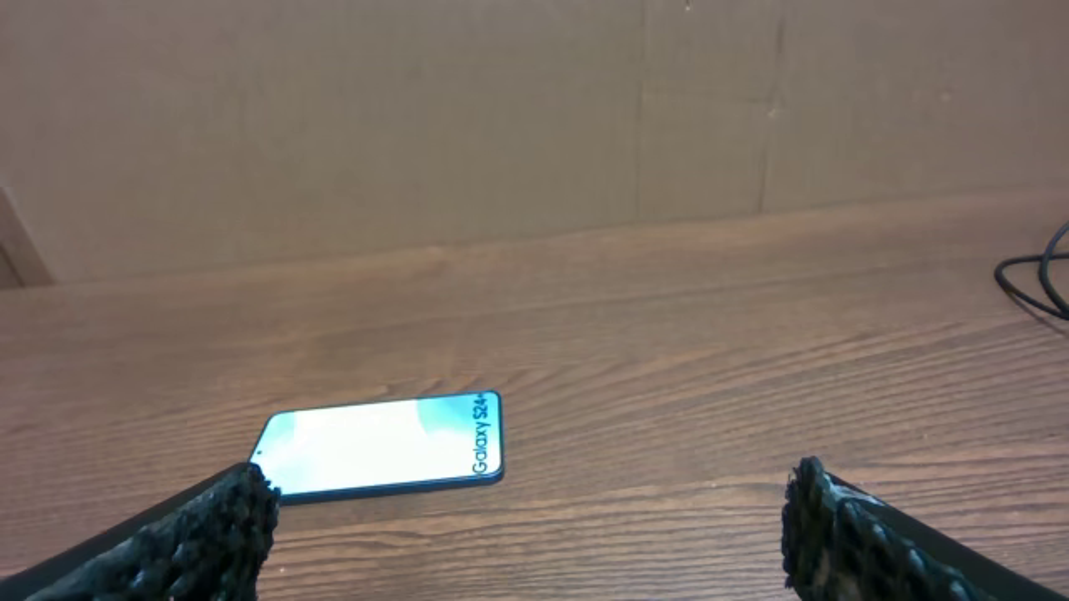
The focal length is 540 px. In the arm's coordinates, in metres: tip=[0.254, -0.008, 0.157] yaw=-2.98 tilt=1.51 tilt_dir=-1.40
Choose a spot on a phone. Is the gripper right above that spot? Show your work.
Phone: at (413, 444)
Where the gripper would land: below the image
Gap right in the image ≈ -0.086 m
Gap up in the image ≈ 0.183 m
Image right, in the arm's axes = (cos(yaw), sin(yaw)) = (cos(-2.98), sin(-2.98)) = (-0.987, -0.161)
Image up, in the arm's axes = (-sin(yaw), cos(yaw)) = (0.161, -0.987)
Move = gap right · image right + gap up · image up = -0.086 · (-0.987, -0.161) + 0.183 · (0.161, -0.987) = (0.114, -0.167) m
Goal = tip + move = (0.254, -0.008) + (0.114, -0.167) = (0.368, -0.175) m
Distance to move = √(0.114² + (-0.167)²) = 0.202 m
Lined up (within 0.02 m)? 0.202 ≥ 0.02, so no
